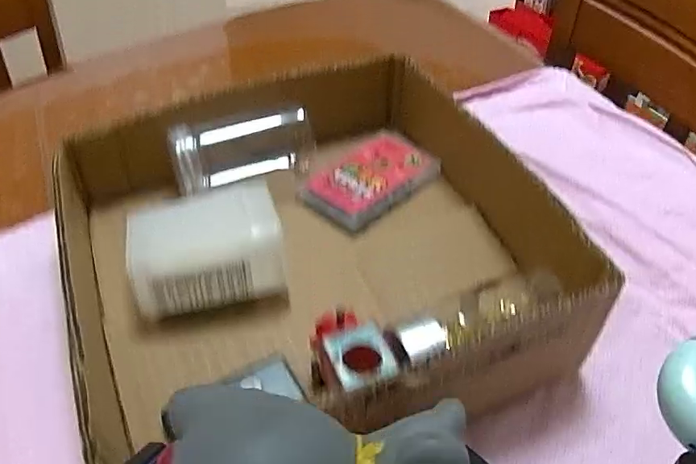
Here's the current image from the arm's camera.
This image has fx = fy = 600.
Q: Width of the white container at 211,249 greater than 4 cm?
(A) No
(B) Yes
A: B
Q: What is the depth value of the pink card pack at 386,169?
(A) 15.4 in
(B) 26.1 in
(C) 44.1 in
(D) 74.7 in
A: A
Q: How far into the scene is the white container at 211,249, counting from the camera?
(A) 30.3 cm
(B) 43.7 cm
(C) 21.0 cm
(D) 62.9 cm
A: A
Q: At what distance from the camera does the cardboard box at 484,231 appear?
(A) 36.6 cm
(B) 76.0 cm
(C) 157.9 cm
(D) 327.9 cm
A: A
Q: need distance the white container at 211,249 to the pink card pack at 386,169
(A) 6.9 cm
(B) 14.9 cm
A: B
